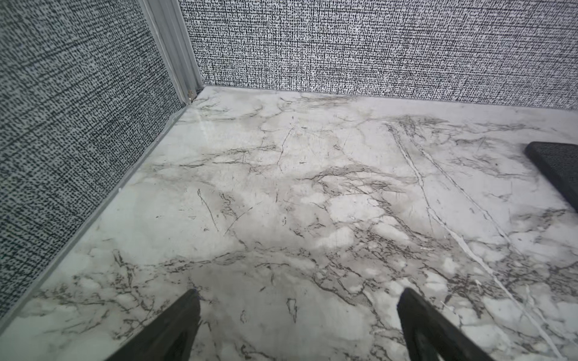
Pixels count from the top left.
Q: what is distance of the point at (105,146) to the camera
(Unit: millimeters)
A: 279
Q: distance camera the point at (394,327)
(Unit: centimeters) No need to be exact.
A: 8
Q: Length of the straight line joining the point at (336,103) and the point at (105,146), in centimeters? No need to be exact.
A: 36
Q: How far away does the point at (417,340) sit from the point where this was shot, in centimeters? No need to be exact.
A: 7
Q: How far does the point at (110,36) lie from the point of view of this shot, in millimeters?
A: 276
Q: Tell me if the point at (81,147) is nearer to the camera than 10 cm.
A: no
